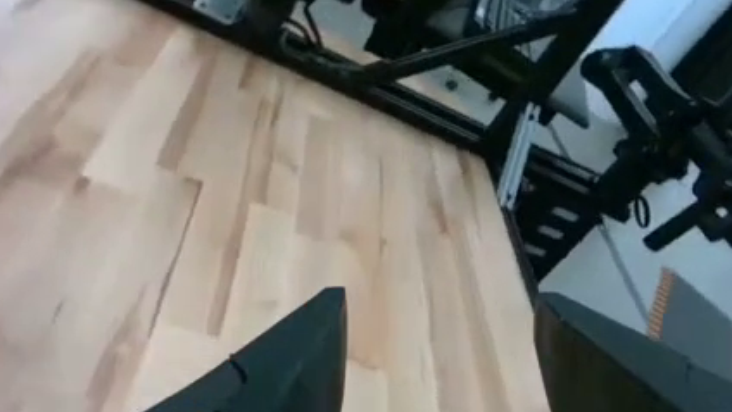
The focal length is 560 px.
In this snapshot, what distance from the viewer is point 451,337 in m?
0.491

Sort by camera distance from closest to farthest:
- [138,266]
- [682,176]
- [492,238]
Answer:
[138,266] → [492,238] → [682,176]

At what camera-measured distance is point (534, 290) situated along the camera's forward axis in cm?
60.3

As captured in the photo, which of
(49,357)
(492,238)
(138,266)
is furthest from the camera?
(492,238)

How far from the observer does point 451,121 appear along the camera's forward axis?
2.691 feet

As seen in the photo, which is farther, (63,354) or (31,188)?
(31,188)

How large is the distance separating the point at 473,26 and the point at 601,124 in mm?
310

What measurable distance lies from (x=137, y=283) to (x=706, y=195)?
771 millimetres

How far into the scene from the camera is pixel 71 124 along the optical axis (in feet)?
1.540

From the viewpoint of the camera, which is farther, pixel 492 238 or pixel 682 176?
pixel 682 176

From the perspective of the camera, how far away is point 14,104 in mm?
455

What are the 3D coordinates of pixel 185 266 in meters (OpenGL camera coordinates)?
(-0.134, -0.045, -0.421)

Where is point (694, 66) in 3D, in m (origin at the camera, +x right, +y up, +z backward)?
(1.509, 0.642, -2.490)

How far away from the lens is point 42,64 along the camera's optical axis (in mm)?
504

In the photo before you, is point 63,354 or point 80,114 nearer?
point 63,354

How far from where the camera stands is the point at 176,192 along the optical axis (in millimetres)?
472

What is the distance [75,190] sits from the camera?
1.385 ft

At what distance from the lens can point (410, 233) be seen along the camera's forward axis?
59.0cm

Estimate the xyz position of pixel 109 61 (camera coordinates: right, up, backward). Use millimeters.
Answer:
(-249, 141, -555)

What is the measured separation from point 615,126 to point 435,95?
0.396 meters

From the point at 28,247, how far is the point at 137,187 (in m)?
0.102

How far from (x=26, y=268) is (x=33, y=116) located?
0.514 feet
